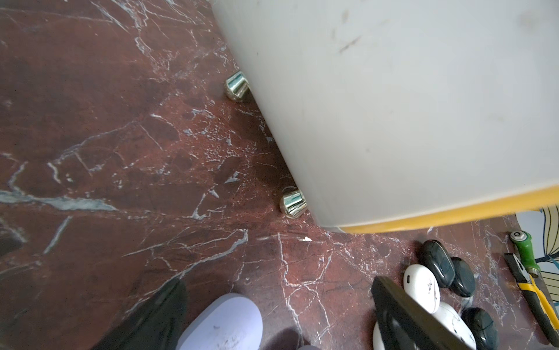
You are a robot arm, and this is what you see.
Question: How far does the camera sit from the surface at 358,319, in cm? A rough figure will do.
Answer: Roughly 20 cm.

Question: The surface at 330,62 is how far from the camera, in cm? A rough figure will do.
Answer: Its depth is about 7 cm.

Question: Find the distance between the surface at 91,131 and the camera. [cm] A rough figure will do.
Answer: About 15 cm from the camera.

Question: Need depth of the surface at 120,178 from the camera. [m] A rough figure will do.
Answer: Maybe 0.14 m.

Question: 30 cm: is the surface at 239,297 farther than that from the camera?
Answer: No

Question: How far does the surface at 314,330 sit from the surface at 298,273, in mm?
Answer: Somewhere around 47 mm.

